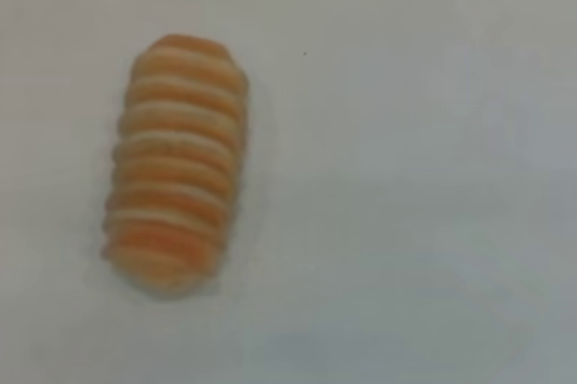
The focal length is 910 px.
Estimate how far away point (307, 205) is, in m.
0.490
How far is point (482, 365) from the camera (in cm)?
45.1
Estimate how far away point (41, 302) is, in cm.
46.1
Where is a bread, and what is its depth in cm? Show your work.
Pixel: (177, 156)
Opposite edges: (113, 152), (238, 177)
Apparent size = √((238 - 113)² + (177 - 152)²) = 127 px
Real size ≈ 6.3 cm
Distance = focal length · real size / apparent size = 910 · 6.3 / 127 = 45.1 cm
